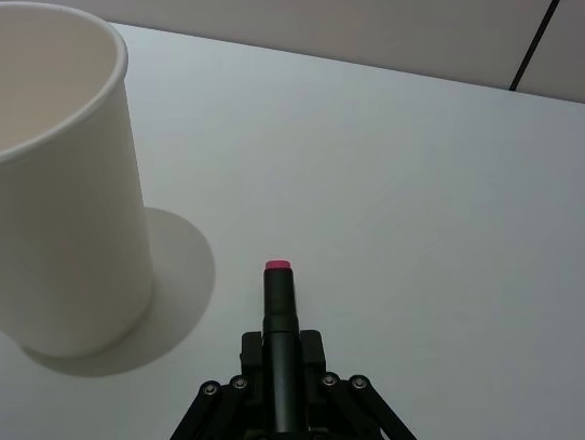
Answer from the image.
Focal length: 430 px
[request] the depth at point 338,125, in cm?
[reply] about 29.9 centimeters
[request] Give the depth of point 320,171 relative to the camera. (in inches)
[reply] about 10.9 inches
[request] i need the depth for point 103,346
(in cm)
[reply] about 20.6 centimeters
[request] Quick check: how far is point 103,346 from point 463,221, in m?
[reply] about 0.212 meters
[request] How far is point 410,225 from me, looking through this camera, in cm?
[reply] about 25.4 centimeters
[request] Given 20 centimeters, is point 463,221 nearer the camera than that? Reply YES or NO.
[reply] NO
